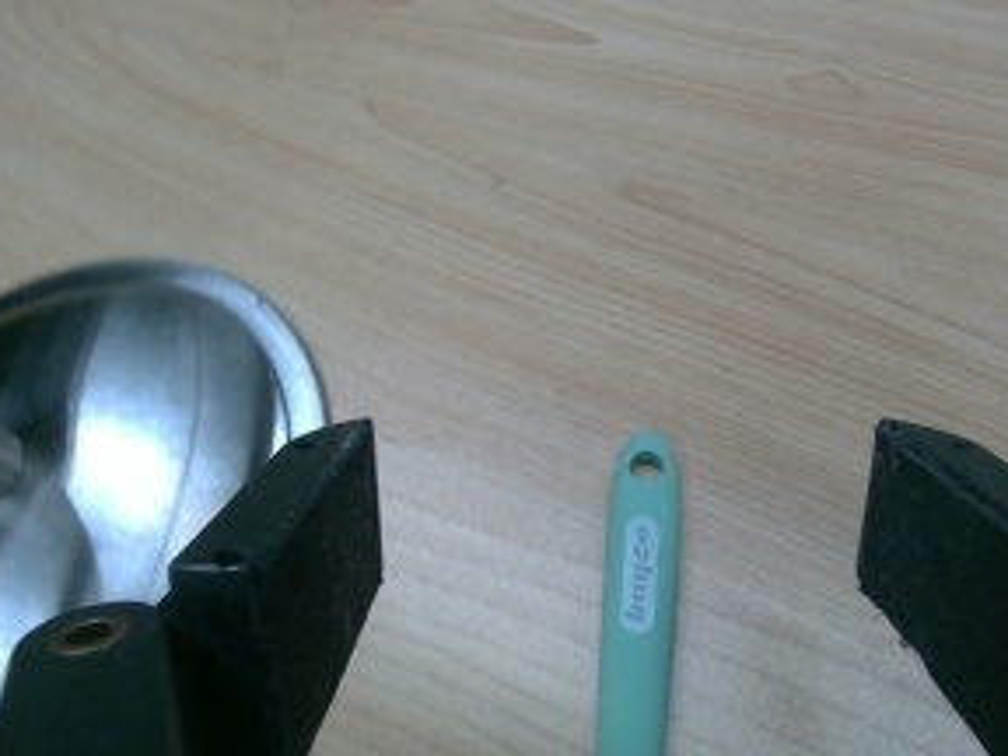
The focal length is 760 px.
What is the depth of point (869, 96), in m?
0.217
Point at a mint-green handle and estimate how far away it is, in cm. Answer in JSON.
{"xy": [638, 600], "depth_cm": 15.4}
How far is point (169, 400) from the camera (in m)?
0.196
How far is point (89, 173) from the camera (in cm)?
24.5
